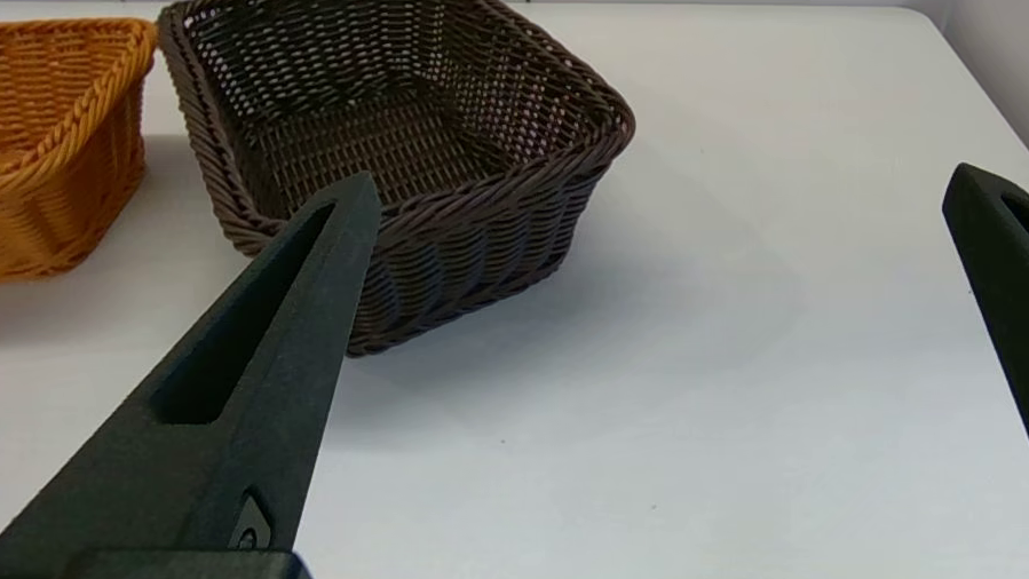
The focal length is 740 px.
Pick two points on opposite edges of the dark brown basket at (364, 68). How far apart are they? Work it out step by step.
True size ~ 20.2 cm
Edge pixels: (211, 200), (587, 67)
Size in pixels = sqrt((587 - 211)**2 + (200 - 67)**2) = 399 px
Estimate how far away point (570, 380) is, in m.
0.370
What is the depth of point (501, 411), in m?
0.357
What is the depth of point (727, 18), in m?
0.693
